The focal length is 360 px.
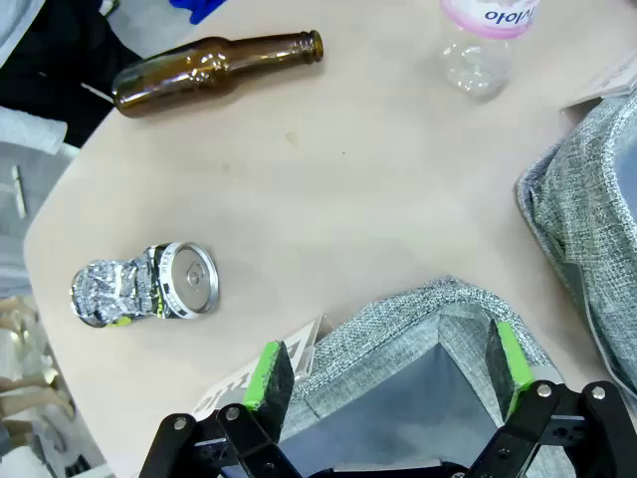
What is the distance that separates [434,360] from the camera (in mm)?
221

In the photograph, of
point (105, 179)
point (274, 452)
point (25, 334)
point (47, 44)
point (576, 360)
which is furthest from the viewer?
point (25, 334)

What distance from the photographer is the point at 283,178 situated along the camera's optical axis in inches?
10.53

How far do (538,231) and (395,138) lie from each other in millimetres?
118

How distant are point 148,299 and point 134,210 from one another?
0.11 metres

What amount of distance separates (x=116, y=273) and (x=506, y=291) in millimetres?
283

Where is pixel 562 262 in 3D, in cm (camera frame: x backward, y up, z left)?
(-19.1, -1.1, -15.4)

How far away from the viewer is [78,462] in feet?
4.00

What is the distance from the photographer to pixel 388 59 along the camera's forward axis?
0.25m

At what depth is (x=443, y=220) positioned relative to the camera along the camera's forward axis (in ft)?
0.76

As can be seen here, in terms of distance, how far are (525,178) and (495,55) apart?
0.340 ft

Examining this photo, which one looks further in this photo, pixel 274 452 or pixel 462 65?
pixel 462 65

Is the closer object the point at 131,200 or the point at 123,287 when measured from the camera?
the point at 123,287

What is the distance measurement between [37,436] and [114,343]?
1969 mm

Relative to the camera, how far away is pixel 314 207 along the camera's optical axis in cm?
25.8

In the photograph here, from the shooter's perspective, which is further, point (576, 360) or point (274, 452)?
point (576, 360)

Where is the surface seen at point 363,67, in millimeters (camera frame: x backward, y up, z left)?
(-258, 138, -35)

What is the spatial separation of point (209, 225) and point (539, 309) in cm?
25.4

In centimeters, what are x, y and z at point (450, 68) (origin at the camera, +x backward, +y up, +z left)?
(-23.8, 13.3, -10.0)

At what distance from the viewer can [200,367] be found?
273 millimetres

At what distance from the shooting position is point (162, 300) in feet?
0.77

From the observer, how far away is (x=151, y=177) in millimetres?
306

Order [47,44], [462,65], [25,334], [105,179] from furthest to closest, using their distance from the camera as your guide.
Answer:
[25,334]
[47,44]
[105,179]
[462,65]
